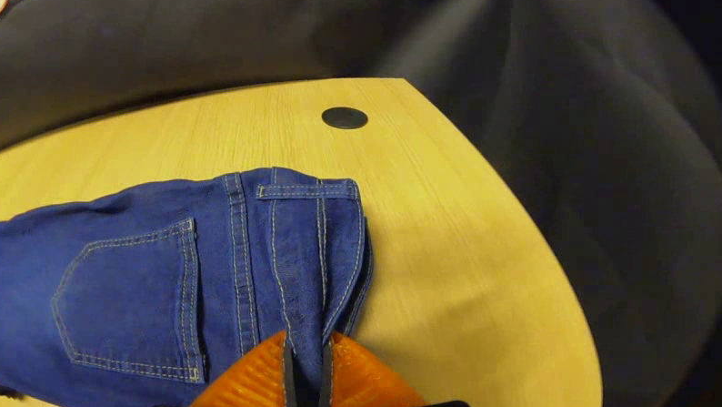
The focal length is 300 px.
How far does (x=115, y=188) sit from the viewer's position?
0.641 feet

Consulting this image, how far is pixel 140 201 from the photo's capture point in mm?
177

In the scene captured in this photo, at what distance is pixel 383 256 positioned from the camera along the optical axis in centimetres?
18.6

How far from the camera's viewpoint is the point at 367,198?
22.1 cm

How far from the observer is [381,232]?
0.20 meters

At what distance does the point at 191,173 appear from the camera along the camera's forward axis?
21.9 centimetres

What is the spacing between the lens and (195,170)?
0.729 ft
